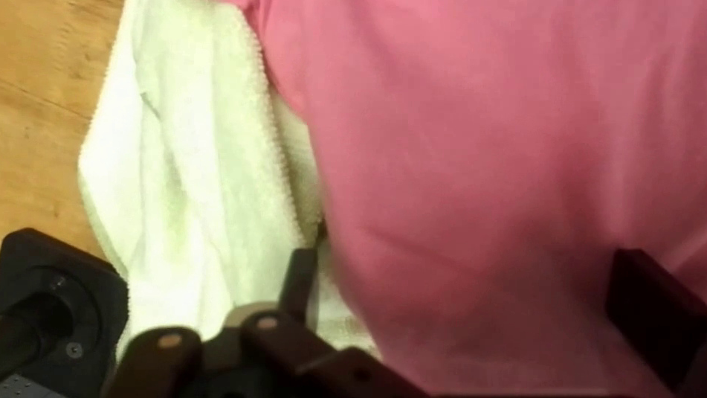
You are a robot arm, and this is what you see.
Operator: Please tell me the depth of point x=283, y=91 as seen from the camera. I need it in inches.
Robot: Roughly 6.4 in.
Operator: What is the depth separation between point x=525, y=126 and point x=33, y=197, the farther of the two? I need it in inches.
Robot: Roughly 5.5 in.
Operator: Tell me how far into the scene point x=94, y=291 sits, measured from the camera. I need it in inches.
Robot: Roughly 11.3 in.
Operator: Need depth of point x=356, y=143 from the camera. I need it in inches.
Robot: Roughly 6.2 in.
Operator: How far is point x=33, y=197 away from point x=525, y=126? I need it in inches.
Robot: Roughly 10.2 in.
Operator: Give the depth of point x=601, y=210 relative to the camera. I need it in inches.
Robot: Roughly 6.1 in.
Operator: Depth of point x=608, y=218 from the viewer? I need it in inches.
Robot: Roughly 6.1 in.
